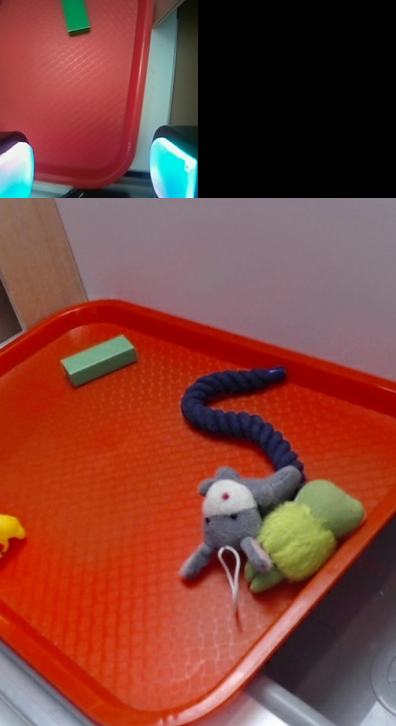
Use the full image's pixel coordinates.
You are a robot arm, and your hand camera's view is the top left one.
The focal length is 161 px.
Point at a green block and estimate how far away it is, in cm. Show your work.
Pixel: (75, 9)
Endpoints: (63, 13), (86, 7)
Apparent size = √((86 − 63)² + (13 − 7)²) = 24 px
Real size ≈ 3.2 cm
Distance = focal length × real size ÷ apparent size = 161 × 3.2 ÷ 24 = 21.5 cm
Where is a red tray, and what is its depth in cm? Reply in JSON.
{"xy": [138, 86], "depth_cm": 21.2}
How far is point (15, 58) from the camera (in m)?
0.226
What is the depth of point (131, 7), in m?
0.233
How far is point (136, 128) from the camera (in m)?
0.209
